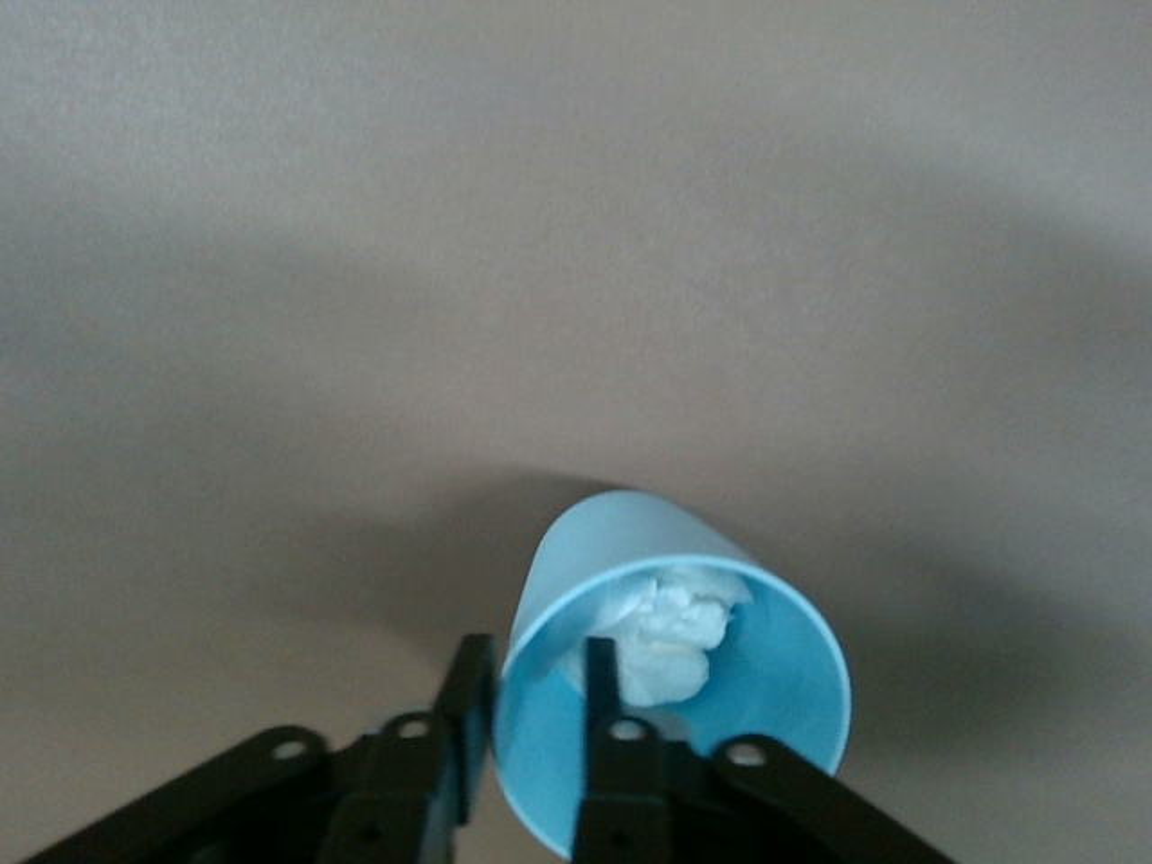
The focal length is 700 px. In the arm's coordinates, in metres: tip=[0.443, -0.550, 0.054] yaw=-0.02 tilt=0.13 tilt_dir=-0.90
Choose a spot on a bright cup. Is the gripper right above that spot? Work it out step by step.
Bright cup: pixel (778, 683)
Going straight down, the gripper lands at: (537, 689)
Gap right in the picture ≈ 0.060 m
Gap up in the picture ≈ -0.001 m
Picture right, in the arm's axes = (cos(yaw), sin(yaw)) = (cos(-0.02), sin(-0.02)) = (1.000, -0.020)
Picture up, in the arm's axes = (-sin(yaw), cos(yaw)) = (0.020, 1.000)
Move = gap right × picture right + gap up × picture up = 0.060 × (1.000, -0.020) + (-0.001) × (0.020, 1.000) = (0.060, -0.002) m
Target = tip + move = (0.443, -0.550) + (0.060, -0.002) = (0.503, -0.552) m
Distance to move = √(0.060² + (-0.002)²) = 0.060 m
Lined up (within 0.02 m)? 0.060 ≥ 0.02, so no
